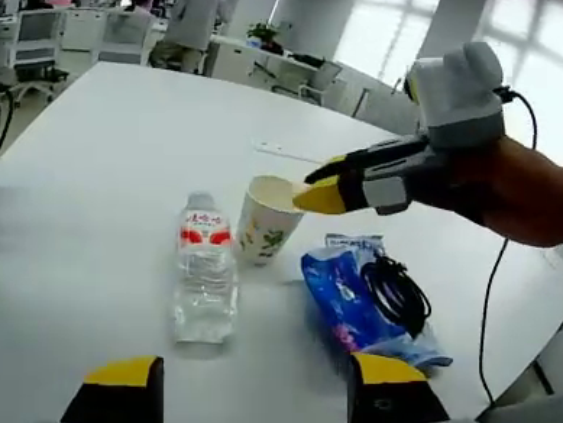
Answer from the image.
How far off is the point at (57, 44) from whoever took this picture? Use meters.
Close to 1.821 meters.
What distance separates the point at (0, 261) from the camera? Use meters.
Maybe 0.199 meters.
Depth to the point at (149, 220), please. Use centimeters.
Approximately 33.2 centimeters.
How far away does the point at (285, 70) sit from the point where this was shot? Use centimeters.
349.6 centimeters or so.
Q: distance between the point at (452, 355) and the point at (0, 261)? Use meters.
Estimated: 0.534 meters.
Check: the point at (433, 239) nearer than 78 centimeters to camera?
Yes
